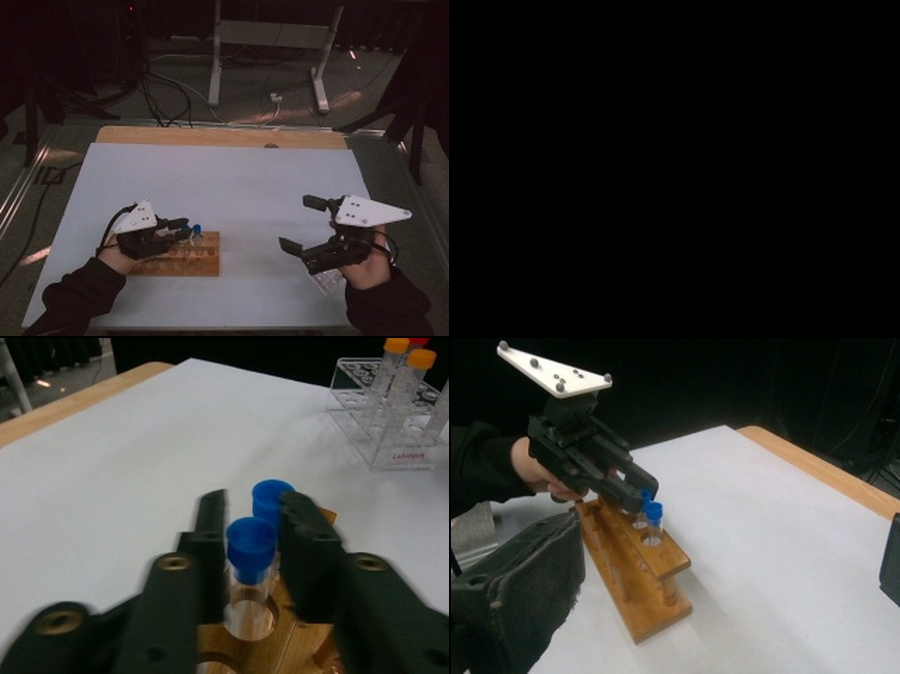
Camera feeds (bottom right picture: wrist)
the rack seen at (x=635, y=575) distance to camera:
36.2 cm
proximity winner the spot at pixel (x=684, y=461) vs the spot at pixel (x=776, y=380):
the spot at pixel (x=684, y=461)
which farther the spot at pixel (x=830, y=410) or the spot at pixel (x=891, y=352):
the spot at pixel (x=830, y=410)
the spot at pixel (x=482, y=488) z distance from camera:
37.4 cm
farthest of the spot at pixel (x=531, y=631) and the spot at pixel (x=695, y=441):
the spot at pixel (x=695, y=441)
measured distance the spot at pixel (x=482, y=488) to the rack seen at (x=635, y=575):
20.6 cm
